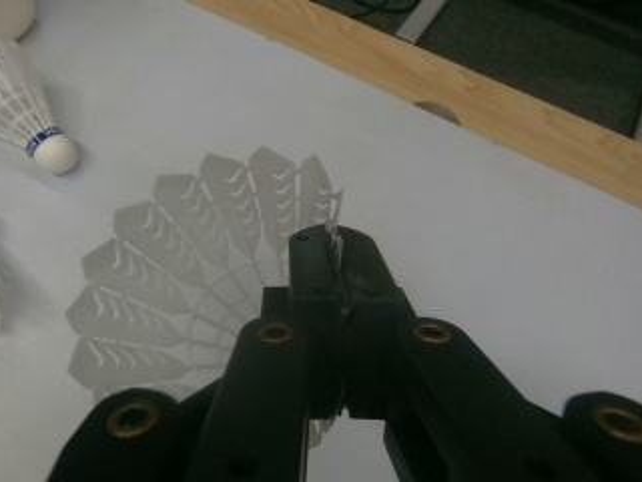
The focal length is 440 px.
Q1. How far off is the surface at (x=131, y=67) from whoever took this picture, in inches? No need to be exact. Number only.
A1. 13

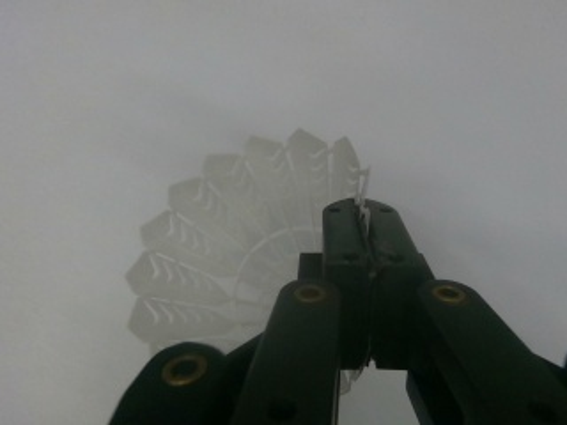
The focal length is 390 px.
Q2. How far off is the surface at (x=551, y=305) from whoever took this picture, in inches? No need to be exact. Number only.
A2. 7

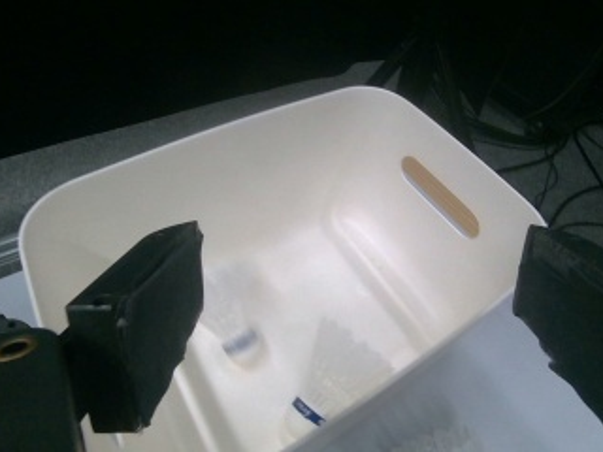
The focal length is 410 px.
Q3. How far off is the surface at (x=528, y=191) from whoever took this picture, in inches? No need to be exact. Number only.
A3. 53

